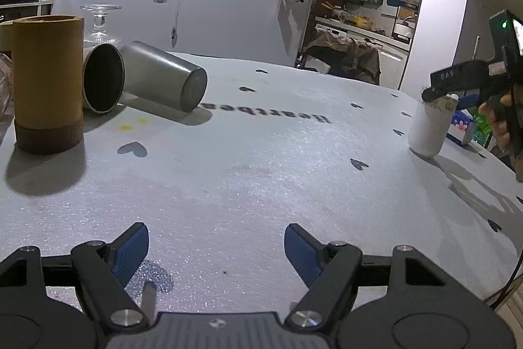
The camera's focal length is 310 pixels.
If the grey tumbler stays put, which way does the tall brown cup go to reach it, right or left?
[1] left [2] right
[2] right
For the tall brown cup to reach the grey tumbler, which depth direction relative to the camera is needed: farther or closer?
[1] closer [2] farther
[2] farther
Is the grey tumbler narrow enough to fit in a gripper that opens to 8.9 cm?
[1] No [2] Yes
[2] Yes
